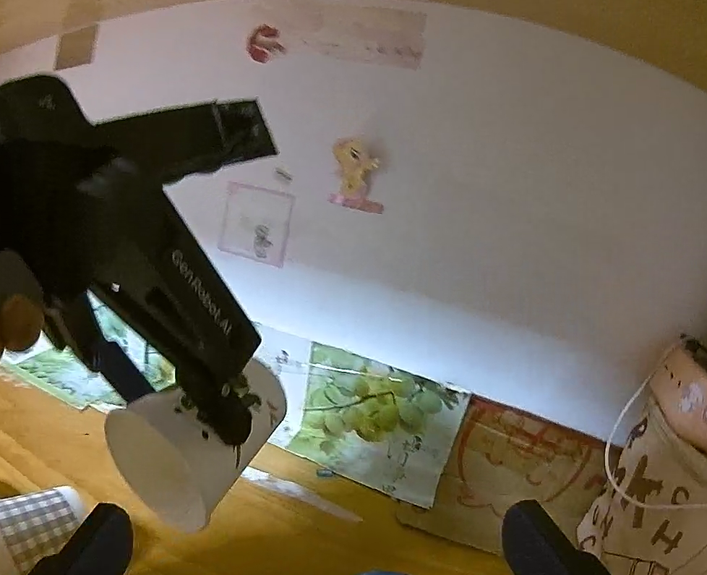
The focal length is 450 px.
**What's the camera depth reading for point (58, 153)? (Unit: millimetres) Number only.**
99

**Distance between point (377, 105) and point (215, 260) please
(Unit: millimetres) Number only.**
217

**Can you tell if point (472, 358) is more than 700 mm away from the camera? True or false?**
False

**Identify the one closer to the camera: point (215, 260) or point (377, 105).**
point (377, 105)

